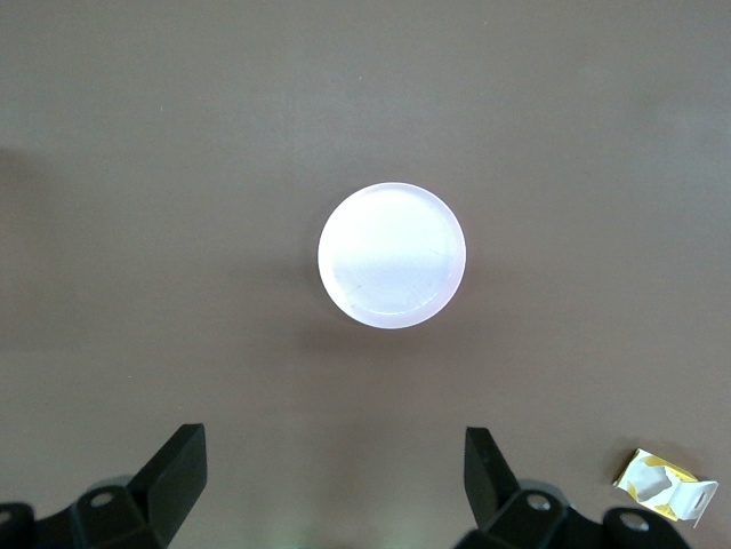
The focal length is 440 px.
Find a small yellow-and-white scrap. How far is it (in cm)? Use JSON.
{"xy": [665, 483], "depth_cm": 62.9}
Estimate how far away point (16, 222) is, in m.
0.547
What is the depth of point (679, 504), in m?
0.629
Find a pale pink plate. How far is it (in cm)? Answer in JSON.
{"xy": [392, 255], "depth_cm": 56.6}
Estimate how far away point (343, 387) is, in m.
0.607
